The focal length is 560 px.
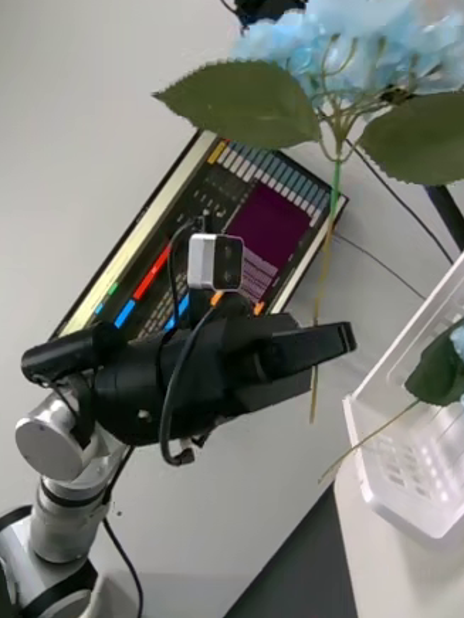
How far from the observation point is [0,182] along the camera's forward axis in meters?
2.20

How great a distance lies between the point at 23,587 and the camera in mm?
513

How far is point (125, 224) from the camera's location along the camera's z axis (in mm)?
2248

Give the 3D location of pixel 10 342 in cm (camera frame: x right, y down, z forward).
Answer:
(-94.2, 14.1, 238.9)

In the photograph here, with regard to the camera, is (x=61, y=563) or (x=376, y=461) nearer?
(x=61, y=563)

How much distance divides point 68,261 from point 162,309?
0.54 meters

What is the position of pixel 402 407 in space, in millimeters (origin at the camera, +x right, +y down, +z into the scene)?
(260, 150, 849)

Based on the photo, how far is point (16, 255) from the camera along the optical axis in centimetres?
228.2

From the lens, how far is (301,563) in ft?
8.62

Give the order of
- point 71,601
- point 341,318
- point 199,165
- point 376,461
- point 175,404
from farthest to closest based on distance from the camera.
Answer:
1. point 341,318
2. point 199,165
3. point 376,461
4. point 71,601
5. point 175,404

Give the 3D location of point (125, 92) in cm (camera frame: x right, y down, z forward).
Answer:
(-40.4, -82.3, 210.6)

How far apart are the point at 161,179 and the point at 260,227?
44.5 cm

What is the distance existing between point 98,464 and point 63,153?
1928 millimetres

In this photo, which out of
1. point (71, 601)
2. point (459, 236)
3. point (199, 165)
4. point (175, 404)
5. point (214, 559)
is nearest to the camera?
point (175, 404)

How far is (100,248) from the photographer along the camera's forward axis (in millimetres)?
2276

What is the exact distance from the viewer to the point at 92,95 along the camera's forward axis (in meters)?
2.11

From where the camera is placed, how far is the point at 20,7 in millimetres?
2020

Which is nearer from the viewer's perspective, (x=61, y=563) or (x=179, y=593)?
(x=61, y=563)

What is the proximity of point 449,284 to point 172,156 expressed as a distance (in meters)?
1.59

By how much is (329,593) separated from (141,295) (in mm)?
1436

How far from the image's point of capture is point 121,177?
7.206ft

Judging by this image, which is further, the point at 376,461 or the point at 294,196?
the point at 294,196

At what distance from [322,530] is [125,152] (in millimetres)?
1905
